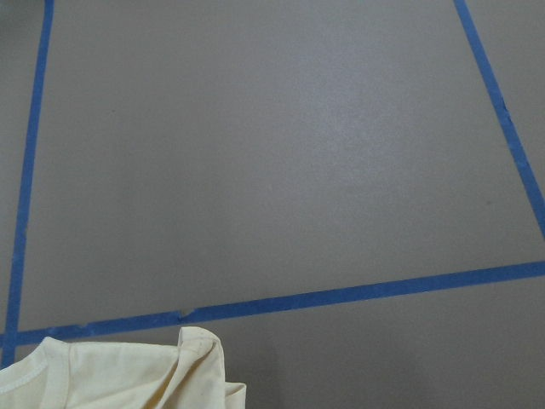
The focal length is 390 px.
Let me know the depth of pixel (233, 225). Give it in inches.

Close to 11.9 inches.

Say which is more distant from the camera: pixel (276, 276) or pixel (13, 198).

Looks like pixel (13, 198).

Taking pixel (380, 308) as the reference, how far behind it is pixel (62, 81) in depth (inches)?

Pixel (62, 81) is 3.9 inches farther back.

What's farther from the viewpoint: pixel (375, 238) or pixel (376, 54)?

The more distant is pixel (376, 54).

